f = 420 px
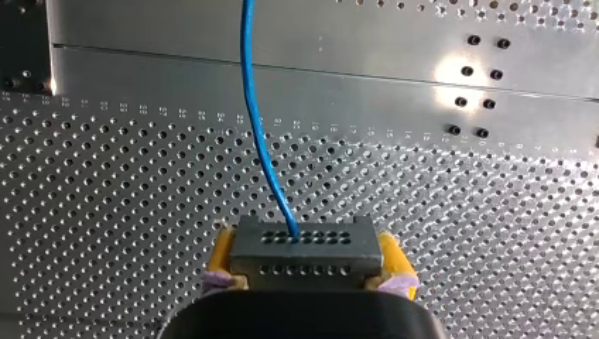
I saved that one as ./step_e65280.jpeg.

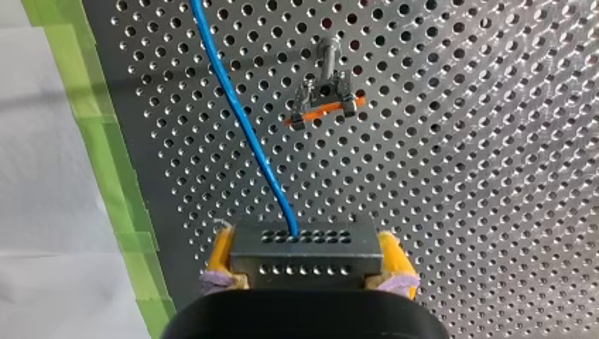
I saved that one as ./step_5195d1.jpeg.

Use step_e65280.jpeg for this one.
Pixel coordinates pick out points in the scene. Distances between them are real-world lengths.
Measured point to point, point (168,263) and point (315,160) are 211mm apart.
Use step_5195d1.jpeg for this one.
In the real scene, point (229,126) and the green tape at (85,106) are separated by 132mm, point to point.
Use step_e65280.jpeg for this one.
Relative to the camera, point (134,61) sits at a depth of 428mm.
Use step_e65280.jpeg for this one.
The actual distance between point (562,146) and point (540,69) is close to 88mm.
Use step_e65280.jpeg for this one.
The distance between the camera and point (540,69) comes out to 433mm.
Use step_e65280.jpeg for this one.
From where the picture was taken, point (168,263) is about 499mm away.
